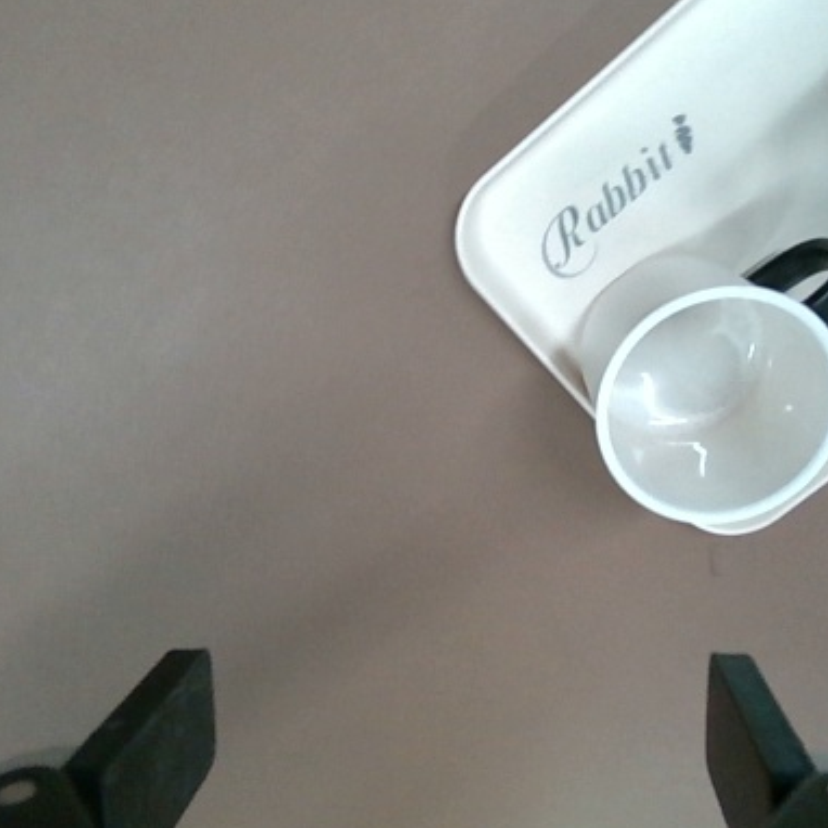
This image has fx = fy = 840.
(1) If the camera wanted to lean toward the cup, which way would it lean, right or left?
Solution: right
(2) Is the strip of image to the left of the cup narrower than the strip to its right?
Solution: no
